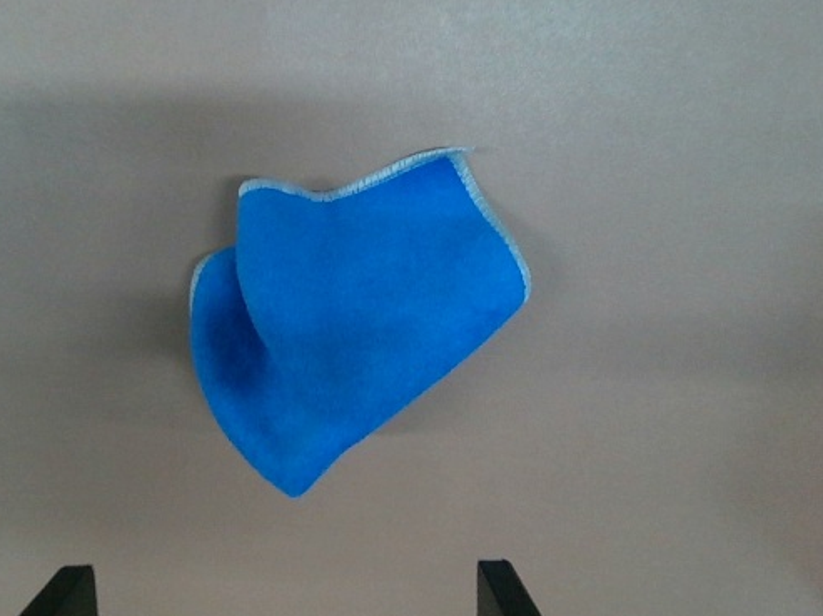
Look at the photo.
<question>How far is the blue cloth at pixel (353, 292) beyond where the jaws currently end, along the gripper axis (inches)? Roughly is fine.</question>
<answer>roughly 6 in</answer>
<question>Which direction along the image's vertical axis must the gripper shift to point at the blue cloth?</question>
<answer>up</answer>
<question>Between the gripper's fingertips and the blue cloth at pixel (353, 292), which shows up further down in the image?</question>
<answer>the gripper's fingertips</answer>
